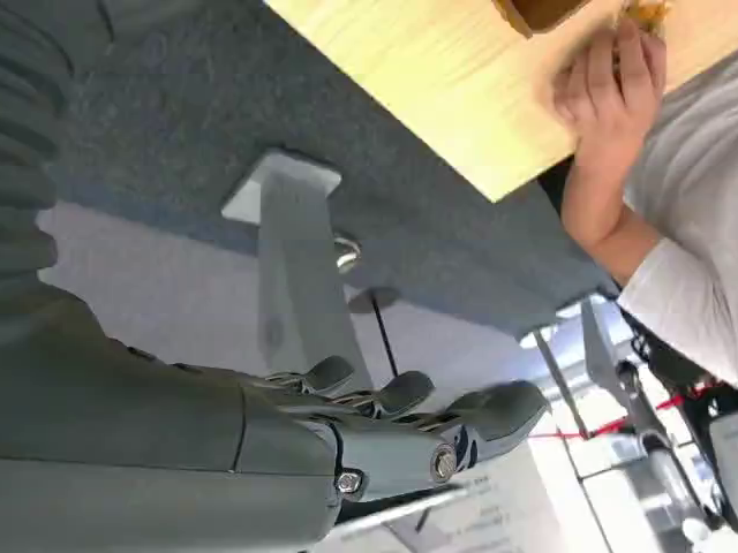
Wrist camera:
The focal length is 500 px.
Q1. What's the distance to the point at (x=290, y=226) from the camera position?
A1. 1.48 m

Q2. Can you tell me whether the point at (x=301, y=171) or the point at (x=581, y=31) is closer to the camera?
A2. the point at (x=581, y=31)

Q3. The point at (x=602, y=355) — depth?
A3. 3.22 m

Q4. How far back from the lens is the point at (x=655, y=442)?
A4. 1.67 m

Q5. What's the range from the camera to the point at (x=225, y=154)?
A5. 1.47 m

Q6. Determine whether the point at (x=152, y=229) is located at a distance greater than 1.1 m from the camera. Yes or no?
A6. yes

